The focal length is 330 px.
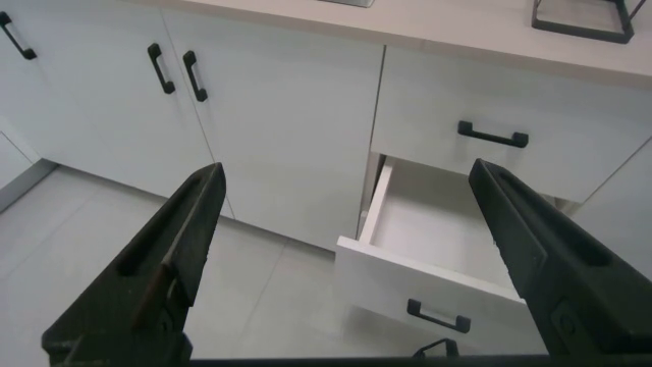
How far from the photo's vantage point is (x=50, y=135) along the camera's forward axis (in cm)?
102.6

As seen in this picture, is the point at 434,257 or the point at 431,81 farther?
the point at 434,257

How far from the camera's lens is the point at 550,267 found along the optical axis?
0.086 metres

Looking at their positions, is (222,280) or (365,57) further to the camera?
(222,280)

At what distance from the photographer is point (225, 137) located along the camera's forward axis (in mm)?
752

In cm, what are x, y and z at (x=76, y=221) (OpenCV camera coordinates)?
(-84.5, 12.3, 115.9)

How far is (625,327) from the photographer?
6.5 centimetres

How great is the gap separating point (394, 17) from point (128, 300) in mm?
504

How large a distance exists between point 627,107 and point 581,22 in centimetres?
13.5

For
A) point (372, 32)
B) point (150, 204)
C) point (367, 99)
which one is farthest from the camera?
point (150, 204)

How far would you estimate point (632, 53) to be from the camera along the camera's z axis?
0.425m

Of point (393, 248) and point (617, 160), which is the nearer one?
point (617, 160)

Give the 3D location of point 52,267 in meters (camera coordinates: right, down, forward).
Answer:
(-0.852, 0.258, 1.063)

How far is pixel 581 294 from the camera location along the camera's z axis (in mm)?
75

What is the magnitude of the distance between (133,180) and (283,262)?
0.540 m

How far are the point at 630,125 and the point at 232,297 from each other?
97.4cm

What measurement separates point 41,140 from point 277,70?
954 millimetres

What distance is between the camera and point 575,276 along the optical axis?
7.7 cm

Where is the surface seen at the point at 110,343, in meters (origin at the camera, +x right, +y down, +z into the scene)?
(-0.040, 0.030, 0.064)

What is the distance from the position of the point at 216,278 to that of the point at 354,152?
650 mm

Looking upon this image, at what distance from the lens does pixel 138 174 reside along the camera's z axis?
1.026 metres

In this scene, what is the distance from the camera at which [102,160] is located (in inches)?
40.69

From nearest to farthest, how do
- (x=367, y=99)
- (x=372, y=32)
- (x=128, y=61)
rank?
(x=372, y=32) < (x=367, y=99) < (x=128, y=61)
